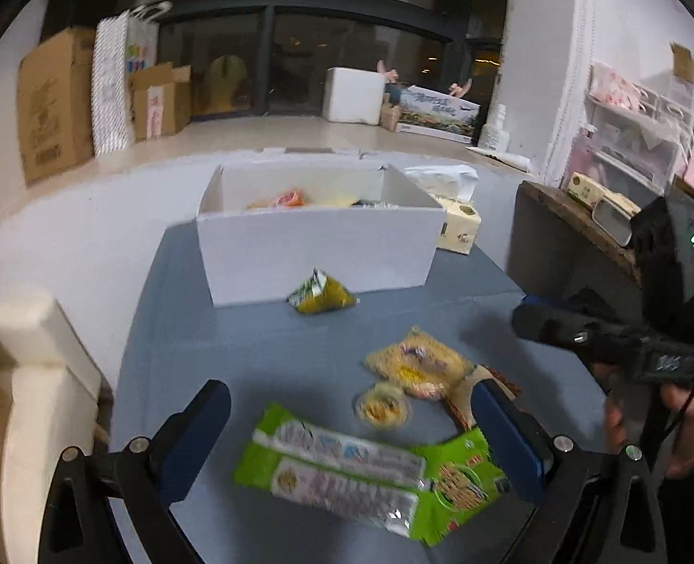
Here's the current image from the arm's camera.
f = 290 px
farther from lens, point column 238, row 337 or point column 354, row 108: point column 354, row 108
point column 232, row 288 → point column 238, row 337 length: 6.0 cm
distance from point column 459, row 130 to point column 230, row 176: 78.4 cm
point column 232, row 288 camera range: 32.1 cm
point column 234, row 369 depth estimate: 26.6 cm
farther of point column 397, row 321 and point column 459, row 130: point column 459, row 130
Distance (point column 354, row 108, point column 397, row 321): 73.1 cm
